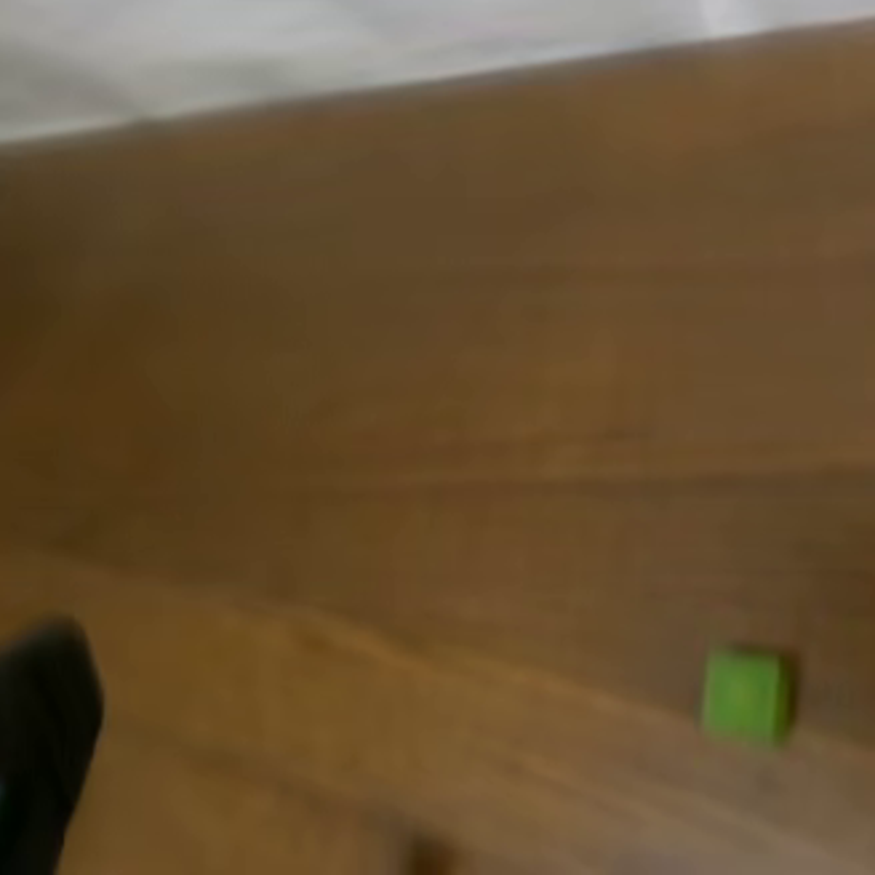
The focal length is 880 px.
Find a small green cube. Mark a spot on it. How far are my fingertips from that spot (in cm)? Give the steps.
Where the fingertips would meet: at (521, 672), depth ≈ 9.9 cm
Small green cube: at (745, 697), depth ≈ 33.2 cm
Ahead = object depth − fingertip depth = 33.2 − 9.9 = 23.3 cm
Right of the fingertips ≈ 8.6 cm
Down from the fingertips ≈ 8.1 cm
Total distance = √(ahead² + right² + down²) = √(23.3² + 8.6² + 8.1²) = 26.1 cm
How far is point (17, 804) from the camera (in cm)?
8.6
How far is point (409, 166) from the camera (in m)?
0.56
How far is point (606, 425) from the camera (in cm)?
41.8
